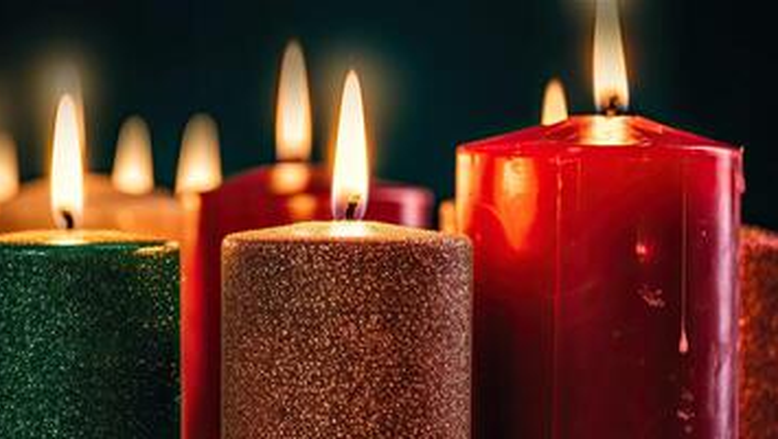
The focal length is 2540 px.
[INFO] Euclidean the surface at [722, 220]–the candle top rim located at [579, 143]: 4 cm
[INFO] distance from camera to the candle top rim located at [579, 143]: 68 cm
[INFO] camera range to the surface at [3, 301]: 70 cm
